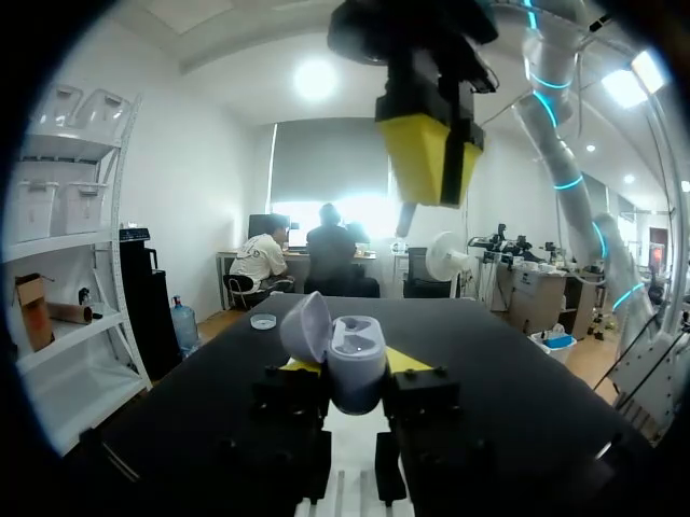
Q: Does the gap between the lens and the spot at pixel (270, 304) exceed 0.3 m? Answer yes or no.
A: yes
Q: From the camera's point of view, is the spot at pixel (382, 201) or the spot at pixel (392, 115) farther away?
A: the spot at pixel (382, 201)
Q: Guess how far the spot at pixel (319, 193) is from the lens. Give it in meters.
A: approximately 2.70 m
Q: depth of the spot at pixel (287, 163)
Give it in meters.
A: approximately 2.68 m
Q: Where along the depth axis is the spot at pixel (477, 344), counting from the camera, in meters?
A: approximately 0.39 m
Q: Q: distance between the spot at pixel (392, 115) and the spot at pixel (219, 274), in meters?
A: approximately 2.65 m
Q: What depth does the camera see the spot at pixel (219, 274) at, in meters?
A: approximately 2.22 m
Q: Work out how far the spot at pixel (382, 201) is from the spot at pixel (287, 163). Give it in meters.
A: approximately 1.35 m
